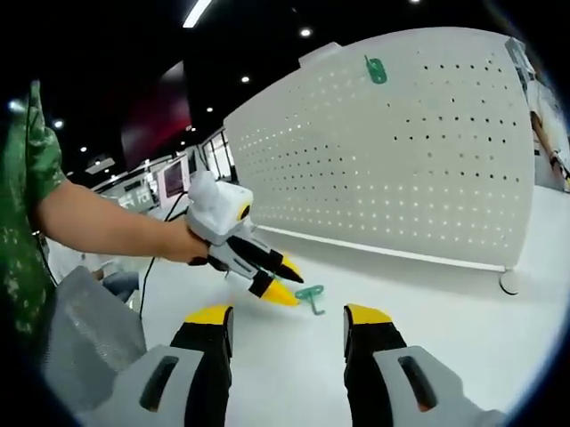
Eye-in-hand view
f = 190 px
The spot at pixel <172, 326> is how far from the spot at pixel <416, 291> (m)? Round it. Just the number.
0.40
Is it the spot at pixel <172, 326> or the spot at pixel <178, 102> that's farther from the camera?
spot at pixel <178, 102>
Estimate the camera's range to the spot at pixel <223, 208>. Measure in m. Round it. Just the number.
0.21
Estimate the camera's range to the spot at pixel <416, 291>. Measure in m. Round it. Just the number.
0.21
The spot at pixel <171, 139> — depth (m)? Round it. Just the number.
0.64
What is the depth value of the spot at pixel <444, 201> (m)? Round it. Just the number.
0.21
